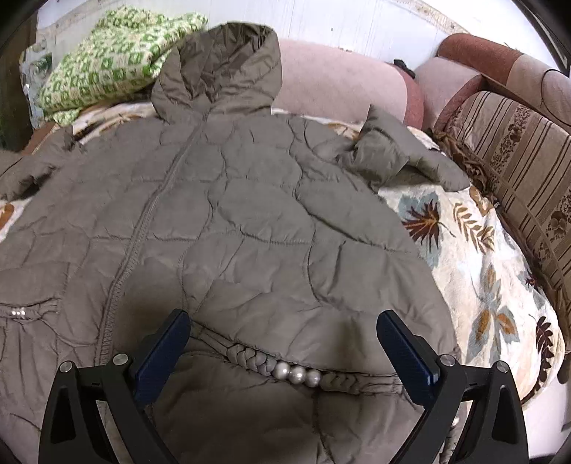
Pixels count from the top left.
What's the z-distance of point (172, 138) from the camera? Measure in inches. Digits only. 11.9
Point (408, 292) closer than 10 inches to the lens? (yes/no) Yes.
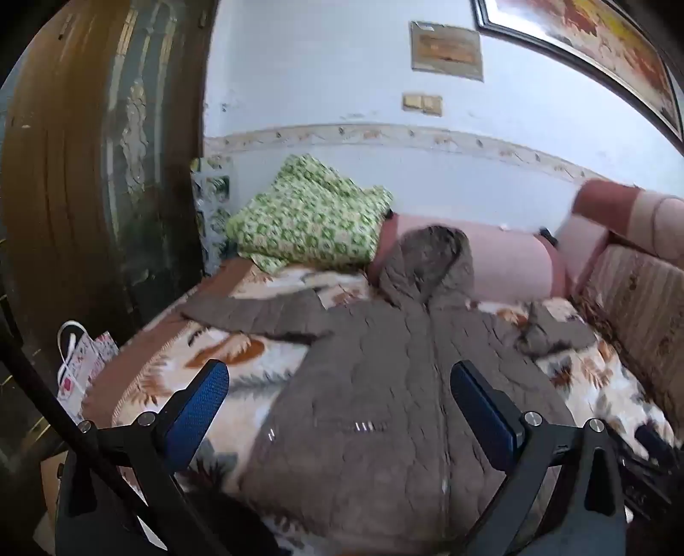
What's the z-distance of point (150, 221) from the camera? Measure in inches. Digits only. 34.2
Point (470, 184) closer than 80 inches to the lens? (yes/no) Yes.
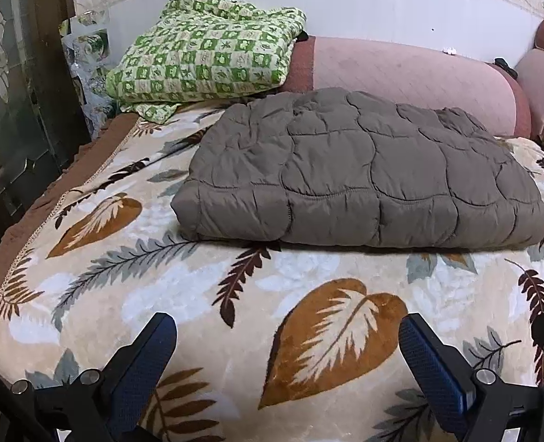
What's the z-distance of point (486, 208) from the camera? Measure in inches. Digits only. 10.8
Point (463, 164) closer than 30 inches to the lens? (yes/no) Yes.
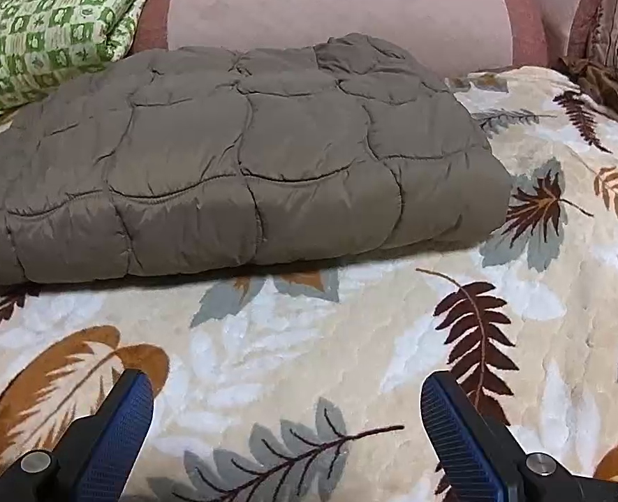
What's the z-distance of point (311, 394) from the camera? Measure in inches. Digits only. 9.7
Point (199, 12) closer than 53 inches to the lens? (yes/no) Yes.
